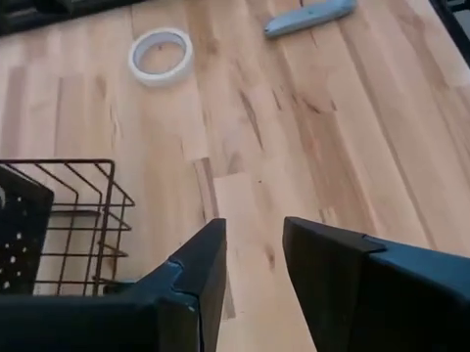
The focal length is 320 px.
Which side edge of the image is the white tape roll not close to, left or right?
1) right
2) left
1)
Relative to the white tape roll, is steering to the right a move away from or toward it?
1) away from
2) toward
1)
